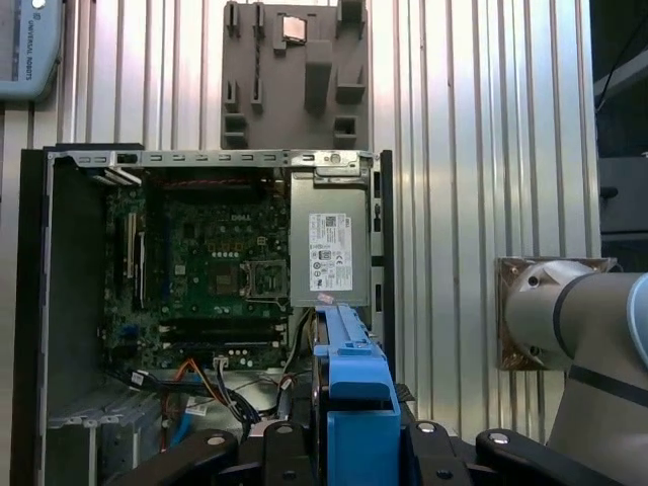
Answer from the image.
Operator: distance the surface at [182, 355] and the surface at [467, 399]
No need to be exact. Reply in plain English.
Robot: Estimated: 40 cm.
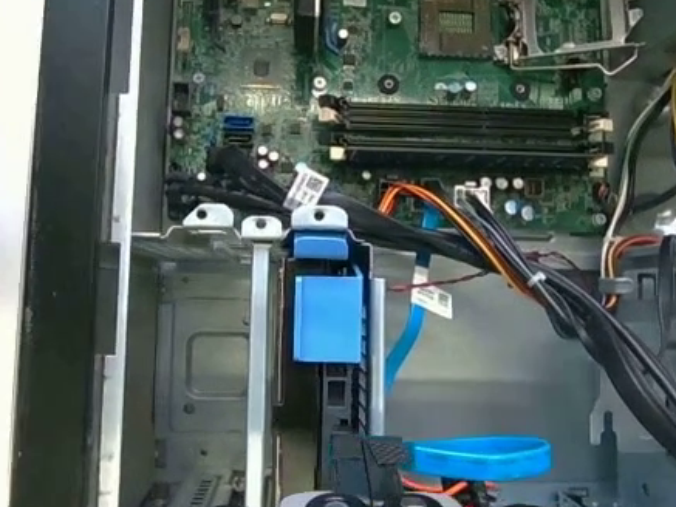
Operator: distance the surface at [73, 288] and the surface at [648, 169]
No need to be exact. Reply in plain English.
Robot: Estimated: 32 cm.
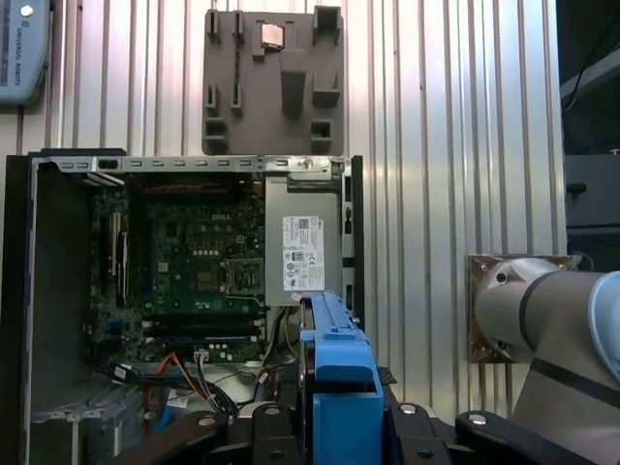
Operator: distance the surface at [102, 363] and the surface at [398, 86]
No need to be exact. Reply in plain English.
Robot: Estimated: 57 cm.
